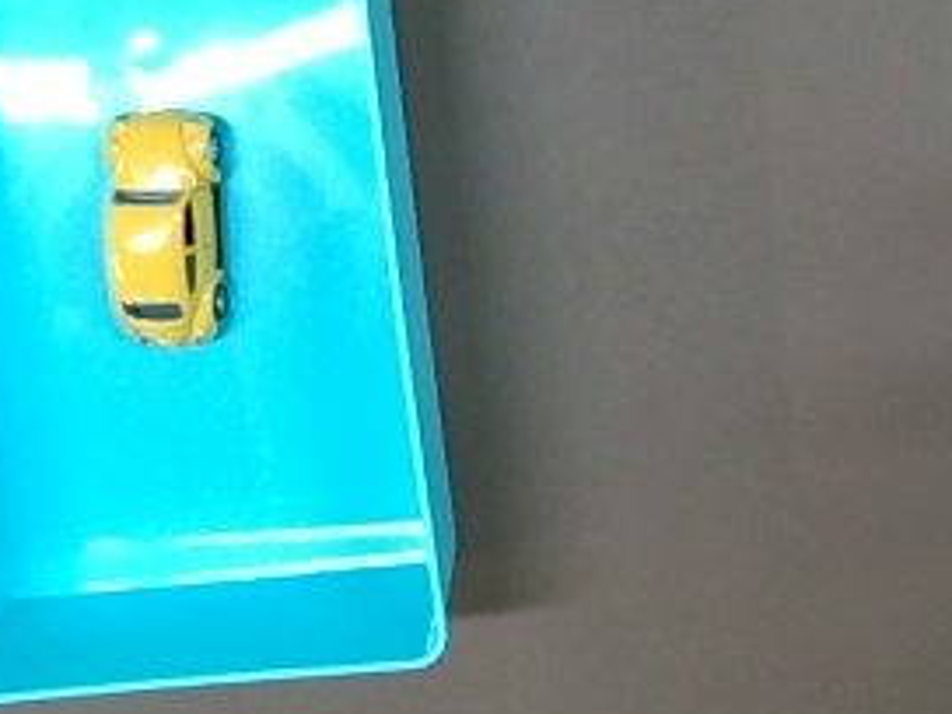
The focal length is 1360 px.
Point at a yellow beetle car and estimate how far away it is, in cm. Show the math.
Location: (162, 232)
Edge pixels: (161, 110), (168, 344)
Size in pixels = sqrt((168 - 161)^2 + (344 - 110)^2) = 234 px
True size: about 10.3 cm
Distance = focal length * true size / size in pixels = 1360 * 10.3 / 234 = 59.9 cm
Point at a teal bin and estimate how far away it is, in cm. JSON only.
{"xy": [75, 509], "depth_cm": 64.5}
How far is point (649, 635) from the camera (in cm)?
65.9
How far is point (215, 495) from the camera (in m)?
0.645
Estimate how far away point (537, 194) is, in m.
0.622
